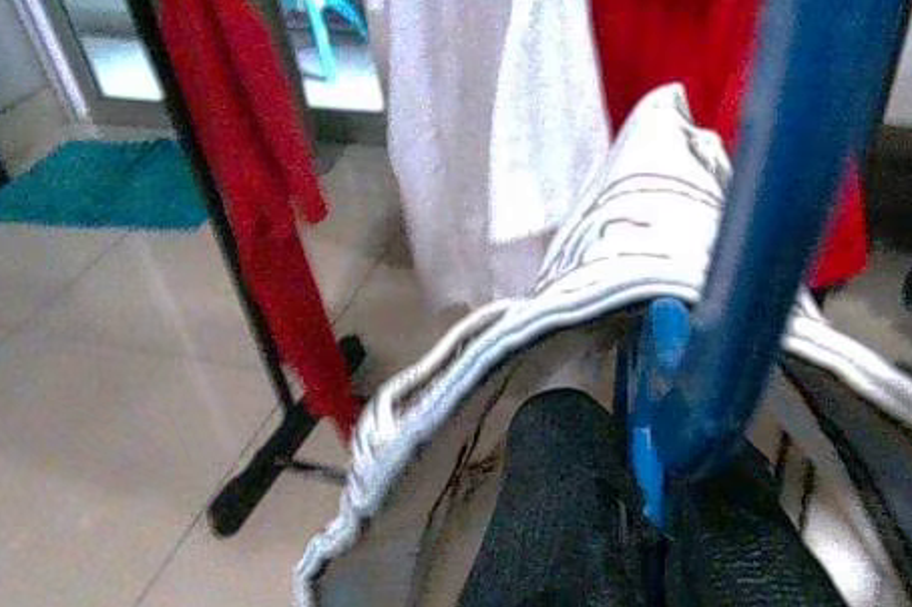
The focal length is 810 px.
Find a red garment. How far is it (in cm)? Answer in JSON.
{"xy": [223, 53], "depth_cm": 60.0}
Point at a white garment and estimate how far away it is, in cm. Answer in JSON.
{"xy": [509, 43], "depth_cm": 49.5}
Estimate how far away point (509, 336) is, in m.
0.086
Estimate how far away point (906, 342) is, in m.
1.176
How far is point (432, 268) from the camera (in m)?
0.870
